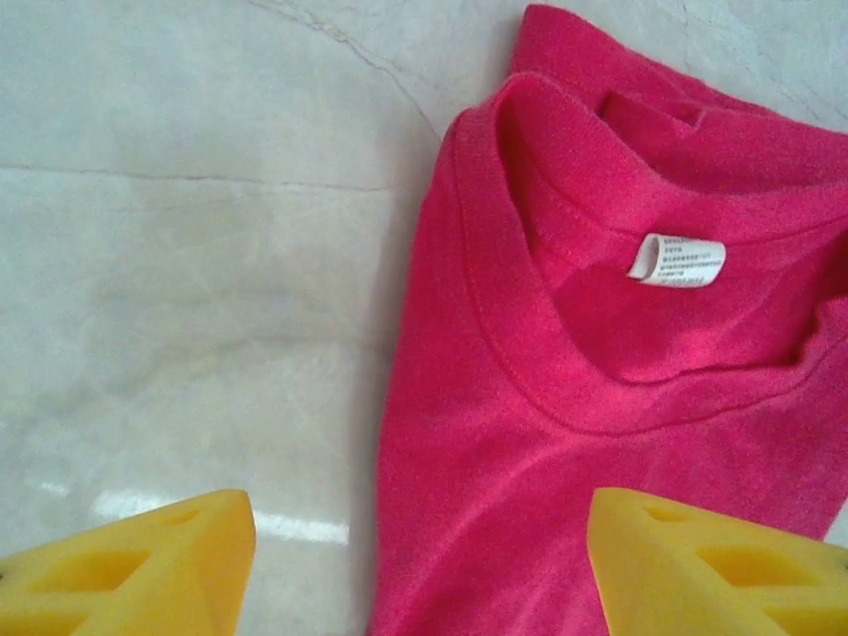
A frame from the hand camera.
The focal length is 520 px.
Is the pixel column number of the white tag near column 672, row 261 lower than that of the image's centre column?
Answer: no
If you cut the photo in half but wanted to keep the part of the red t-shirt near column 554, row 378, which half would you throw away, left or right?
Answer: left
